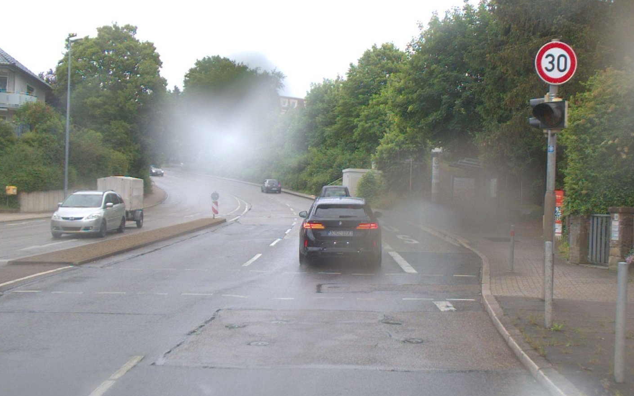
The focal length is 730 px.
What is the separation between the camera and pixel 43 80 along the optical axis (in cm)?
7060

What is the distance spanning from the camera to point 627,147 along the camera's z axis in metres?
16.7

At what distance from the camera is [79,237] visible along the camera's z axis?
85.7 ft

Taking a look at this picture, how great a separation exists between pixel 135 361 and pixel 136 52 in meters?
56.4

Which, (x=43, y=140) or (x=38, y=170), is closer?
(x=38, y=170)

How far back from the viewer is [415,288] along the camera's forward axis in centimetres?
1312

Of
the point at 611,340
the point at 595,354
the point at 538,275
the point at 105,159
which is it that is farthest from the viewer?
the point at 105,159

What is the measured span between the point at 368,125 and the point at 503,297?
6389cm

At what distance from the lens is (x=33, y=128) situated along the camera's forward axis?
49354 millimetres

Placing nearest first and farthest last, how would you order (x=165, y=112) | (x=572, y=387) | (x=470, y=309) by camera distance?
(x=572, y=387) < (x=470, y=309) < (x=165, y=112)

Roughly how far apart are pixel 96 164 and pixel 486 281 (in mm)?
41639

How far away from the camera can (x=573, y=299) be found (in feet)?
35.1

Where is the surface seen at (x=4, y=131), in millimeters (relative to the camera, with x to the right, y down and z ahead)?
(-19194, -3891, 45389)

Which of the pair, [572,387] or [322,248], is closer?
[572,387]

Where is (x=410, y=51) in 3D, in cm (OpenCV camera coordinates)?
(568, -847, 4400)

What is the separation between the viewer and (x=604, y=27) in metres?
10.2

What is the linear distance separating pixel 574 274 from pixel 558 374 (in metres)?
8.96

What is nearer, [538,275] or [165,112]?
[538,275]

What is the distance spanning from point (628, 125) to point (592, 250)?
285 cm

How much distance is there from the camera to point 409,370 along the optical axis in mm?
6791

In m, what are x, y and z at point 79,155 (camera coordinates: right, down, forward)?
(-15.87, -2.70, 49.24)

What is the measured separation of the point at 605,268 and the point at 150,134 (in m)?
53.1

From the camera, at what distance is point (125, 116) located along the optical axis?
61413mm
